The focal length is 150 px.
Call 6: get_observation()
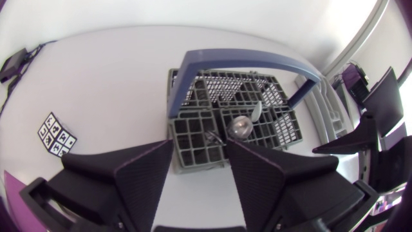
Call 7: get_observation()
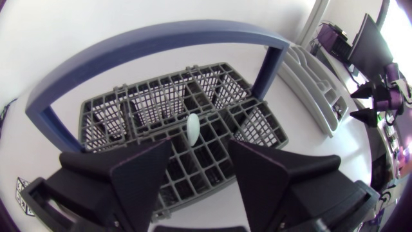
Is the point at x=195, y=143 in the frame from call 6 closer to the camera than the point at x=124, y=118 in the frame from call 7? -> no
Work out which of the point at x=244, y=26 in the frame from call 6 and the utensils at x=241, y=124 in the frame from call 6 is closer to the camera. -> the utensils at x=241, y=124 in the frame from call 6
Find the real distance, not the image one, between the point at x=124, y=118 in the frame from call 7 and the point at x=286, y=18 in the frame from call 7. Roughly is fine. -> 1.13 m
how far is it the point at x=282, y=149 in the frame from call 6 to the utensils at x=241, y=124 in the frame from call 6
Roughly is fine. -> 0.09 m
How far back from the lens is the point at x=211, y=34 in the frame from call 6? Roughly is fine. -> 0.52 m
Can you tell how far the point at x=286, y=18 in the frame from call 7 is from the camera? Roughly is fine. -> 0.77 m
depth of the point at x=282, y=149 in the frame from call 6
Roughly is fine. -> 0.19 m
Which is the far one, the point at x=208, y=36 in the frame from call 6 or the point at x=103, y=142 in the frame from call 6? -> the point at x=208, y=36 in the frame from call 6
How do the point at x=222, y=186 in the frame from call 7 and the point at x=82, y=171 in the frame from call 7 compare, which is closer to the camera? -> the point at x=82, y=171 in the frame from call 7
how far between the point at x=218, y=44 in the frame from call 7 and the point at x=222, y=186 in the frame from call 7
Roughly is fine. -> 0.46 m
